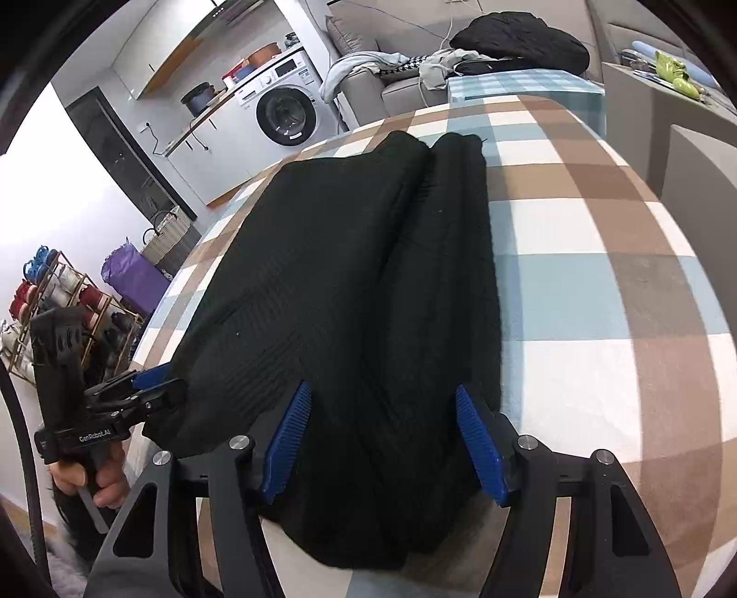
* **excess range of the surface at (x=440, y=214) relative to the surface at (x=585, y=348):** 66 millimetres
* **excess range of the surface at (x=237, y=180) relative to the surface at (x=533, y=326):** 2250 millimetres
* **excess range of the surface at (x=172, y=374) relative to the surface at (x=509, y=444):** 119 millimetres
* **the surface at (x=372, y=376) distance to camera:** 133 millimetres
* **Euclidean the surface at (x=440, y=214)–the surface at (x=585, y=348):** 127 millimetres
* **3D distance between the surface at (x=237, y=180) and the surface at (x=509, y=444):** 3109 millimetres
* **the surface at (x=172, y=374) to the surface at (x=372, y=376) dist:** 186 millimetres
